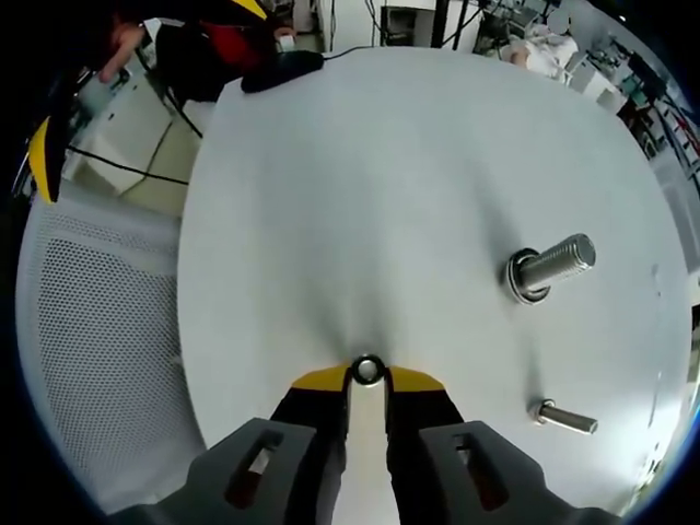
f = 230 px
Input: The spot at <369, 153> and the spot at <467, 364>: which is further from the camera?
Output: spot at <369, 153>
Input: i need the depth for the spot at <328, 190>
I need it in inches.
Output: 6.3
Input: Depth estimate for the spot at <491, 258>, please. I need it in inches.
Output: 5.5
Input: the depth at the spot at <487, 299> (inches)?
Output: 5.2
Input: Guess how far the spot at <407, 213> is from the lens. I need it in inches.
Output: 6.0
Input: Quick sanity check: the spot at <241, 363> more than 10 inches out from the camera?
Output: no
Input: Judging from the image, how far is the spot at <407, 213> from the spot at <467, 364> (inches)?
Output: 4.2
